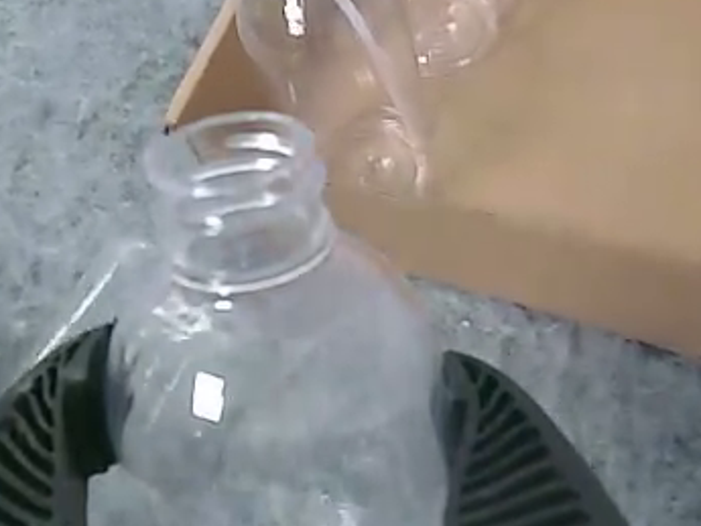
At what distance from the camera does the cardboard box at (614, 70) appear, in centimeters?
29.9 centimeters.
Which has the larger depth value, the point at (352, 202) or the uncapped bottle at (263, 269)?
The point at (352, 202).
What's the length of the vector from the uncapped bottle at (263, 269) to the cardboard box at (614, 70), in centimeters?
21.5 centimeters.
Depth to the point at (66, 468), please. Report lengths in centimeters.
10.5 centimeters.
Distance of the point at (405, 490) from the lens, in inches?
4.9 inches.
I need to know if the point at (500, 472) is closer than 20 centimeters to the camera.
Yes.
